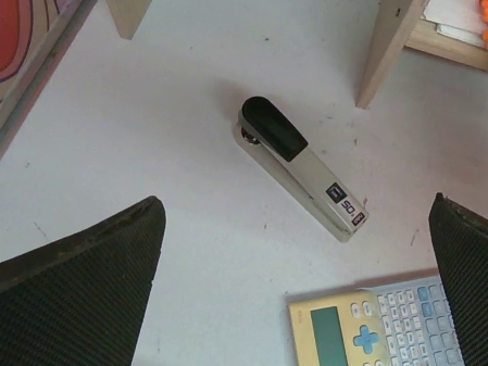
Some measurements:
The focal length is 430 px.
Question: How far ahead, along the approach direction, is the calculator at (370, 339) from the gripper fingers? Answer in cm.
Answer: 2.4 centimeters

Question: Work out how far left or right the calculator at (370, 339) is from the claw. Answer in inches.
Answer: 2.3 inches to the right

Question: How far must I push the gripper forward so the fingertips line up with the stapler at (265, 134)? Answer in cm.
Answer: 16.3 centimeters

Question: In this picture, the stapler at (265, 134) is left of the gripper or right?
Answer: left

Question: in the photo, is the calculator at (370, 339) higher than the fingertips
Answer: no

